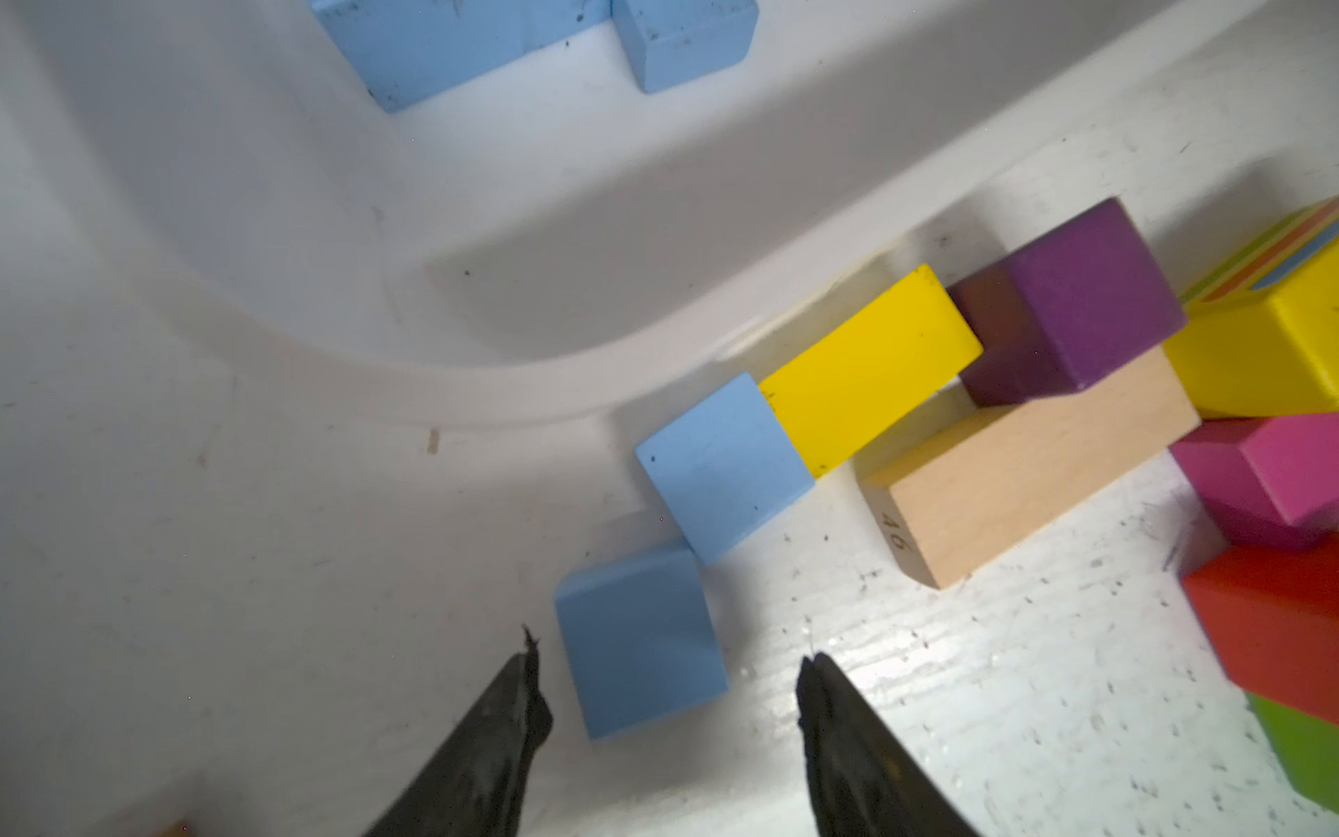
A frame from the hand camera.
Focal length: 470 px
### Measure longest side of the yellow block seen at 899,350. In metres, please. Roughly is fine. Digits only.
0.05

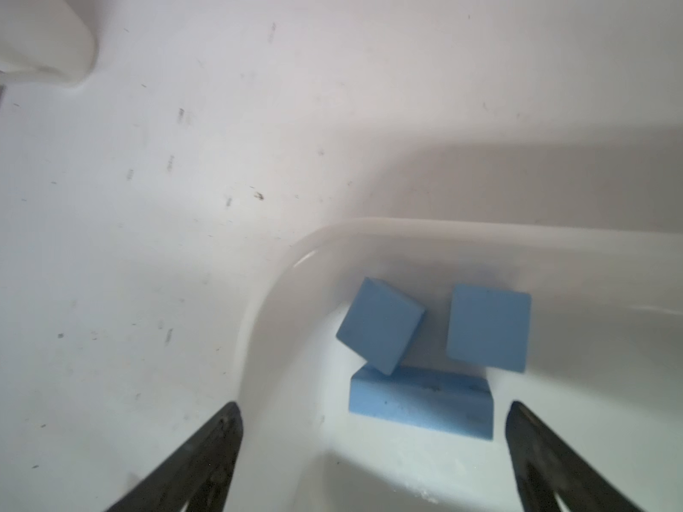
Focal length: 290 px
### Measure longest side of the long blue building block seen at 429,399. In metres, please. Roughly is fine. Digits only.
0.06

